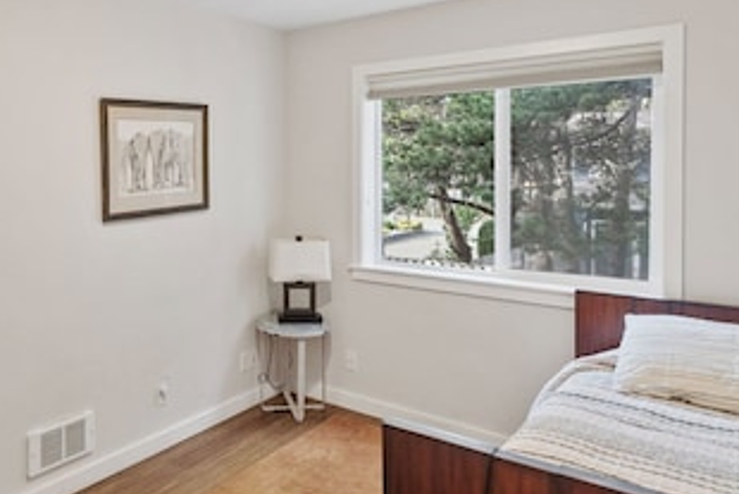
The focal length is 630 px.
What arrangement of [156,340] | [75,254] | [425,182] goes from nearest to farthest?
1. [75,254]
2. [156,340]
3. [425,182]

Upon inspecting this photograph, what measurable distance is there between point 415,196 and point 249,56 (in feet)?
4.40

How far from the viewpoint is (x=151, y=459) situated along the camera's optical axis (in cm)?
323

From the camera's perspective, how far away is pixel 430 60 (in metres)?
3.57

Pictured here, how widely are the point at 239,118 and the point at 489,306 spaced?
1744mm

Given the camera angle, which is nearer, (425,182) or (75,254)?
(75,254)

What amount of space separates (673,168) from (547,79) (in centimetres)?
67

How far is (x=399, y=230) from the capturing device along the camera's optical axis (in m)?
4.07

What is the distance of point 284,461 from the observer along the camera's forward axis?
3.34 m

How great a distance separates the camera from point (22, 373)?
8.30 feet

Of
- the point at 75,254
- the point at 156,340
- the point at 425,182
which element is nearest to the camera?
the point at 75,254

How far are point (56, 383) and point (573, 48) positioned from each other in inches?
114

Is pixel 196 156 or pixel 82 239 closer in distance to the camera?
pixel 82 239

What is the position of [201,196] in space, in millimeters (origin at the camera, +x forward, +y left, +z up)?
(3450, 962, 282)

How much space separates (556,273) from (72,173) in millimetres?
2499

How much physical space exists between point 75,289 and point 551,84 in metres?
2.55

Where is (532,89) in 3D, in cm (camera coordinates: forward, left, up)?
(355, -82, 85)

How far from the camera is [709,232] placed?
3121 mm

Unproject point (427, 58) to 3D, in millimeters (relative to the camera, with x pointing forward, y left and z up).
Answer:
(3576, -299, 1063)

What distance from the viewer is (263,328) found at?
380 cm

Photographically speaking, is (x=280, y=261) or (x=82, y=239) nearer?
(x=82, y=239)

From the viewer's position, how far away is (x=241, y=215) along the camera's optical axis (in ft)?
12.5

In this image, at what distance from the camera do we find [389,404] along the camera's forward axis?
3.97m
